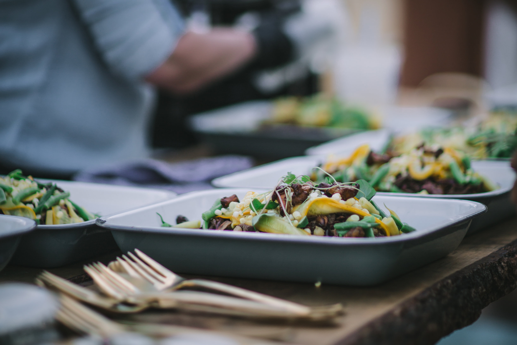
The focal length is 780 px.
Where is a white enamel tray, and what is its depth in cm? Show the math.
Position in the image: (292, 250)
Edge pixels: (96, 222), (459, 241)
Span in pixels = √((459 − 96)² + (241 − 222)²) = 363 px
True span ≈ 25.9 cm
Distance from the camera = focal length × true span / span in pixels = 780 × 25.9 / 363 = 55.7 cm
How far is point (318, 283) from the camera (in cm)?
54.9
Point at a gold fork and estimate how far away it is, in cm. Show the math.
Position in the image: (178, 282)
Edge pixels: (110, 263), (341, 311)
Span in pixels = √((341 − 110)² + (311 − 263)²) = 236 px
True span ≈ 16.0 cm
Distance from the camera = focal length × true span / span in pixels = 780 × 16.0 / 236 = 52.9 cm
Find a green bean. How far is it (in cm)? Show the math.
Position in the image: (354, 225)
Edge pixels: (334, 226), (379, 224)
Span in pixels = √((379 − 334)² + (226 − 224)²) = 45 px
True span ≈ 3.2 cm
Distance from the camera = focal length × true span / span in pixels = 780 × 3.2 / 45 = 55.5 cm
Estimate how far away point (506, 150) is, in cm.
89.2
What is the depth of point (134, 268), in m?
0.546
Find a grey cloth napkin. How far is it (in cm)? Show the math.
Position in the image: (166, 172)
Edge pixels: (73, 178), (251, 166)
Span in pixels = √((251 − 73)² + (178 − 166)²) = 178 px
True span ≈ 22.3 cm
Distance from the camera = focal length × true span / span in pixels = 780 × 22.3 / 178 = 97.7 cm
